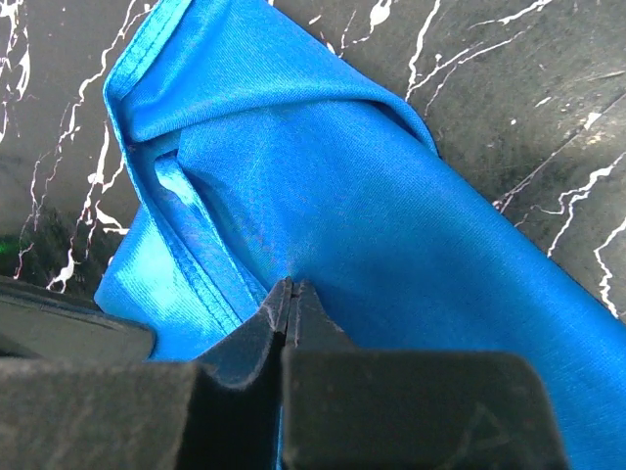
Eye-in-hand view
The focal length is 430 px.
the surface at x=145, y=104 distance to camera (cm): 15.1
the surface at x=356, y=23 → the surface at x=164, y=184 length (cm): 8.7
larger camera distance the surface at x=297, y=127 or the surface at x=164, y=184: surface at x=164, y=184
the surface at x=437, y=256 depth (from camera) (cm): 11.9
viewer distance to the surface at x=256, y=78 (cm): 13.2
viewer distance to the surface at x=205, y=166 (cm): 15.0
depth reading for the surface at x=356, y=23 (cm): 13.7
